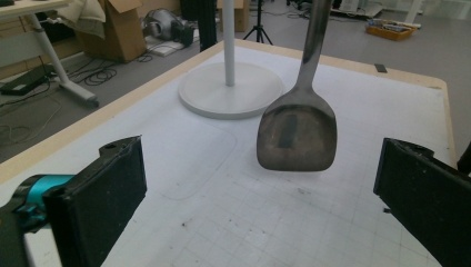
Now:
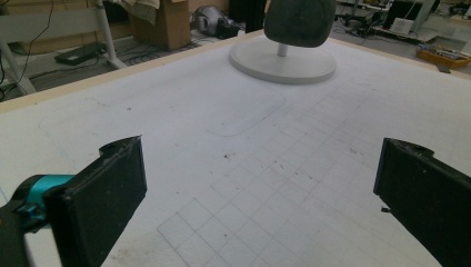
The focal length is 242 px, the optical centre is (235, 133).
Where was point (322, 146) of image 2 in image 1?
[273, 191]
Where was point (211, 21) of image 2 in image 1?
[164, 25]
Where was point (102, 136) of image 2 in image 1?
hidden
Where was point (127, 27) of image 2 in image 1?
[74, 44]
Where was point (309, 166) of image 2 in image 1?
[262, 218]
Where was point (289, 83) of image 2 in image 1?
[239, 119]
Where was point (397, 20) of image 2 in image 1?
out of view
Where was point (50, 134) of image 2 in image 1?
out of view
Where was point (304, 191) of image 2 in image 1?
[258, 250]
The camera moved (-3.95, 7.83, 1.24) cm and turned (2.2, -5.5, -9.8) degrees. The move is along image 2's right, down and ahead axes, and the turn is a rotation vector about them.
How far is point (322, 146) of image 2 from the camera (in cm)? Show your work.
Match in image 1: (273, 191)
Lens distortion: small
Corrected for the turn = (273, 191) rotated by (-2.2, 5.5, 9.8) degrees = (286, 210)
Disparity in y = 210 - 146 = 64 px
Pixels from centre = 210 - 133 = 77 px
Depth = (focal length * move down - pixels from centre * move ahead) / disparity = (242 * 7.83 - 77 * 1.24) / 64 = (1894.86 - 95.48) / 64 = 1799.38 / 64 = 28.1 cm
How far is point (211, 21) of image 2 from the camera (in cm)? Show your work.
Match in image 1: (164, 25)
Lens distortion: small
Corrected for the turn = (164, 25) rotated by (-2.2, 5.5, 9.8) degrees = (207, 30)
Disparity in y = 30 - 21 = 9 px, too small to triangulate
Depth: about 234.6 cm
